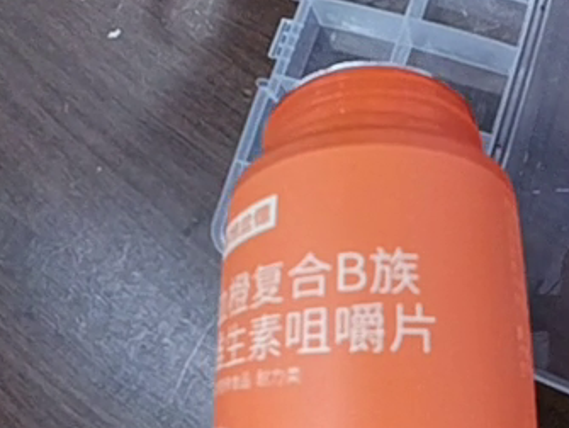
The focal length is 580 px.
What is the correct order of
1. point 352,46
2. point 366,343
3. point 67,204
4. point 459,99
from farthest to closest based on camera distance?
1. point 67,204
2. point 352,46
3. point 459,99
4. point 366,343

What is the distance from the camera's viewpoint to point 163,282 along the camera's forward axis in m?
0.175

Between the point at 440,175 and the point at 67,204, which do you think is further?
the point at 67,204

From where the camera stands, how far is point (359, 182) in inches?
3.08

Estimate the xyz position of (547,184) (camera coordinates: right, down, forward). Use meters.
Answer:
(0.066, -0.008, 0.135)

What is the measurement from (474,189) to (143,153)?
0.125m

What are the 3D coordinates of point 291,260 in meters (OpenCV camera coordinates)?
(0.001, 0.006, 0.077)

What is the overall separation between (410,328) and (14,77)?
190 mm

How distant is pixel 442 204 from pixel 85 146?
0.471ft

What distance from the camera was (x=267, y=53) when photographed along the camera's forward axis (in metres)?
0.174

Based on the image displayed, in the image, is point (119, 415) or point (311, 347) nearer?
point (311, 347)

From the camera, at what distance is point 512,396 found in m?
0.071

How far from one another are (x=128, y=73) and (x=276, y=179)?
122mm

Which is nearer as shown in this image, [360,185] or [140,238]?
[360,185]

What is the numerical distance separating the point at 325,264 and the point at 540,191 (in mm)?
86

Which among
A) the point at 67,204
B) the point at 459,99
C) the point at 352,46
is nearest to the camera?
the point at 459,99

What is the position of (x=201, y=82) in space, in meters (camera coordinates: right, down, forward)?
(-0.027, -0.042, 0.179)

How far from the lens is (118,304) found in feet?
0.585

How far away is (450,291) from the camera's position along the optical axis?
0.073 meters

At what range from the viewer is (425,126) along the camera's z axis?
87 mm

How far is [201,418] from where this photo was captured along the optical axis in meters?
0.167

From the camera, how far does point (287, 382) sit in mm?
71
